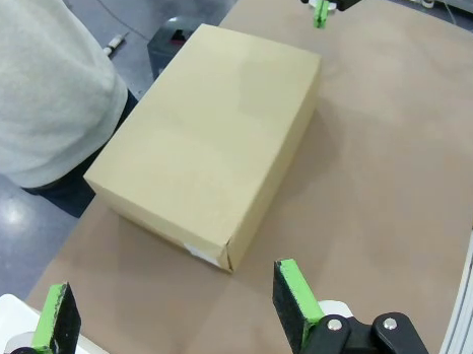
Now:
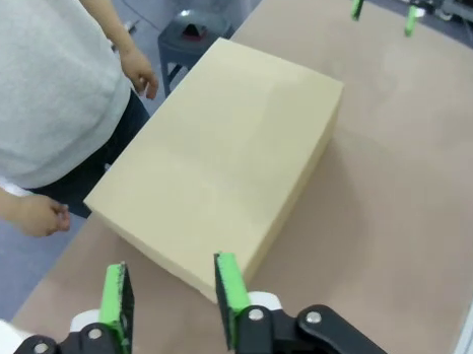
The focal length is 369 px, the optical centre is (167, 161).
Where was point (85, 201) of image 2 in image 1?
[88, 178]
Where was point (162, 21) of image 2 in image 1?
[151, 31]
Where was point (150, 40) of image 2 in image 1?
[140, 51]
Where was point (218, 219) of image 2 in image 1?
[211, 181]
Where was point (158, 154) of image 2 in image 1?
[152, 130]
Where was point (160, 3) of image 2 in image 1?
[148, 14]
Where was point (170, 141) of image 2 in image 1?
[161, 118]
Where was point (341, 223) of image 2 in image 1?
[332, 186]
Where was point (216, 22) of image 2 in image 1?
hidden
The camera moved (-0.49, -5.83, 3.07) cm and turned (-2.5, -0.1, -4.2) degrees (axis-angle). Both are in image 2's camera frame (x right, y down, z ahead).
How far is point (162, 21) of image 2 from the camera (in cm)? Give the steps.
Match in image 1: (151, 31)
Lens distortion: too large to triangulate
Depth ~ 217.1 cm
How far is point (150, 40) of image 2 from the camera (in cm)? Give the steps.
Match in image 1: (140, 51)
Lens distortion: small
Corrected for the turn = (140, 51) rotated by (2.5, 0.1, 4.2) degrees = (149, 32)
Parallax in y = 32 - 40 = -8 px, too small to triangulate
Depth ~ 211.6 cm
